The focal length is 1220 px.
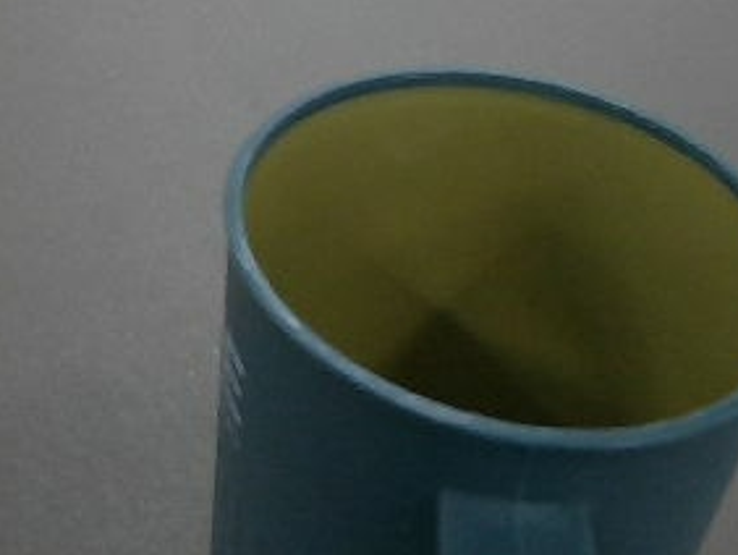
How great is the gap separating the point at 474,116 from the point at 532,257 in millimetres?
29

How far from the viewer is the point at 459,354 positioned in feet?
0.76

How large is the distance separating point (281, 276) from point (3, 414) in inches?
3.73

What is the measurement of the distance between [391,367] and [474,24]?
0.22 m

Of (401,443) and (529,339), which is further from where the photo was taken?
(529,339)

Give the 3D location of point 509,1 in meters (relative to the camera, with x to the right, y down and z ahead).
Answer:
(0.051, -0.101, 0.439)

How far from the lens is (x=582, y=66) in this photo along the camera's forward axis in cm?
41.0

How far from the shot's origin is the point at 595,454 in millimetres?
140

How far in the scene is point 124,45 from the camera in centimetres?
38.1

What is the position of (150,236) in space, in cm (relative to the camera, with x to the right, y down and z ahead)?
(-5.6, -1.0, 31.0)

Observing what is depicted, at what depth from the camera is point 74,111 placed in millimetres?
349

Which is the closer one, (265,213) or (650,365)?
(265,213)

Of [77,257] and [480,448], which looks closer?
[480,448]

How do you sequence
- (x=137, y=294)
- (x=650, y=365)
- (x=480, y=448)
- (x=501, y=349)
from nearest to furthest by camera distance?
(x=480, y=448) → (x=650, y=365) → (x=501, y=349) → (x=137, y=294)

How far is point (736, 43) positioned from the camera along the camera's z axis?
438mm

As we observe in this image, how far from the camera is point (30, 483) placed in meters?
0.25

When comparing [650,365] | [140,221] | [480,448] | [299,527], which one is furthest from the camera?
[140,221]

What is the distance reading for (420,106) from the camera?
0.20 metres

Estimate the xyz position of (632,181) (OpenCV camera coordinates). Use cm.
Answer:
(4.3, -1.6, 20.0)

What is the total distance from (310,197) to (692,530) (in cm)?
7.5

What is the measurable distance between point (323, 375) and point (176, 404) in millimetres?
128

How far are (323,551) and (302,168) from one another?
2.29 inches

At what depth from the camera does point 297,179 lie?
188mm
